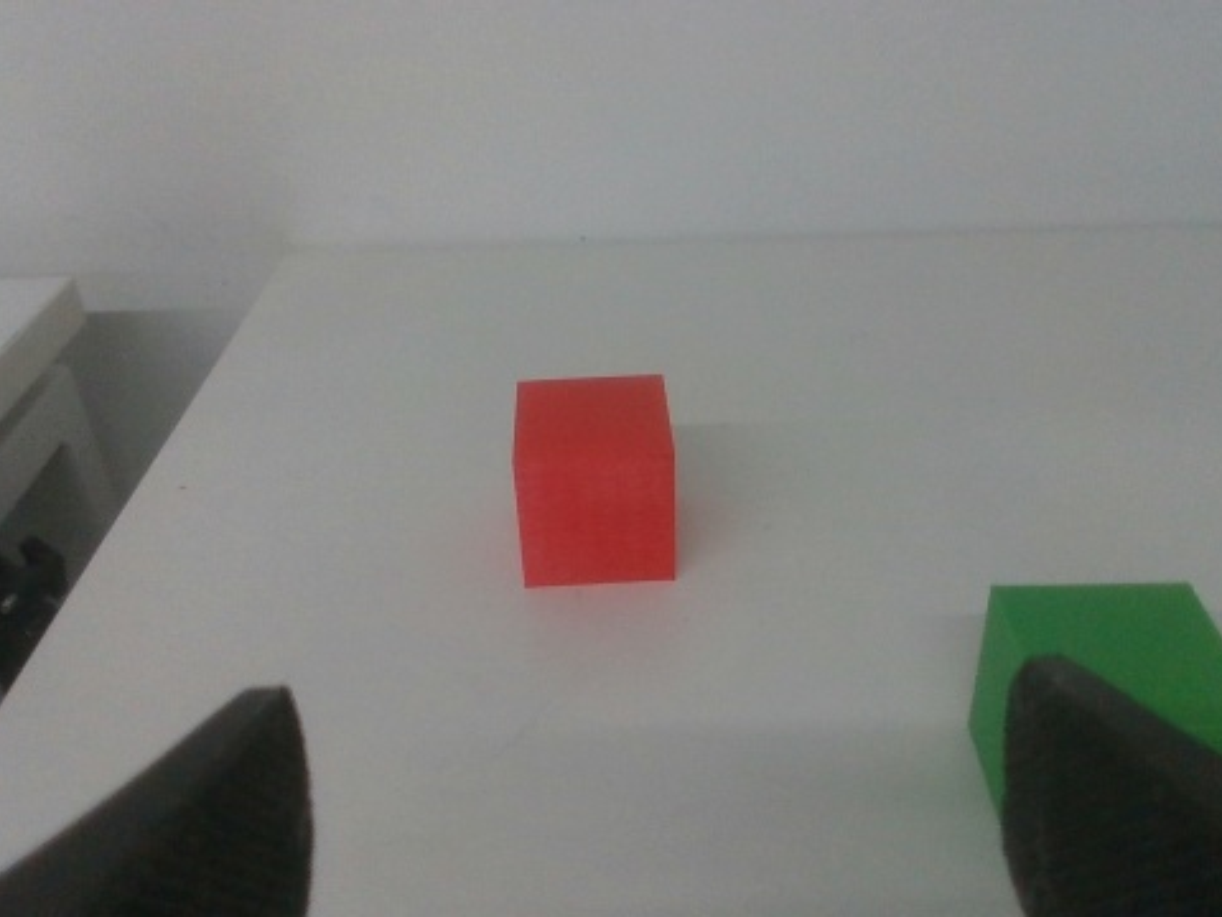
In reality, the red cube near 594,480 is two inches wide.
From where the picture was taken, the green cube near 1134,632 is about eleven inches away.
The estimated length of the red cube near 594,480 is three inches.
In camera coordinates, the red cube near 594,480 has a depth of fourteen inches.
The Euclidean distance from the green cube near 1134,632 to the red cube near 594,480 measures six inches.
